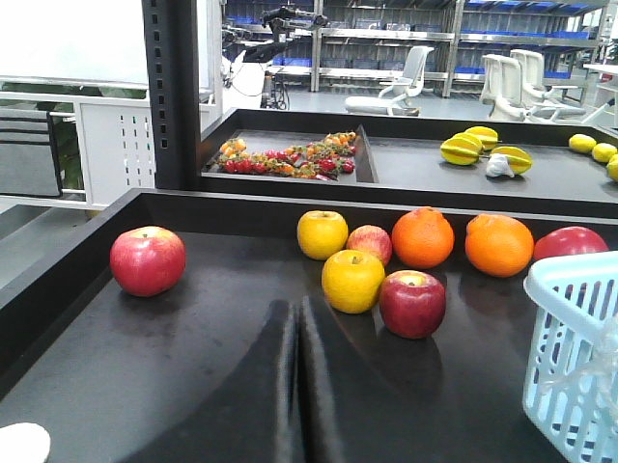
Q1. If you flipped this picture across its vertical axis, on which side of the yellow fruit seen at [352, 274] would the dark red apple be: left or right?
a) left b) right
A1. a)

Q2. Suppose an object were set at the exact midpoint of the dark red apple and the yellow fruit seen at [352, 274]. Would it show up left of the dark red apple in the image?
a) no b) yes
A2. b)

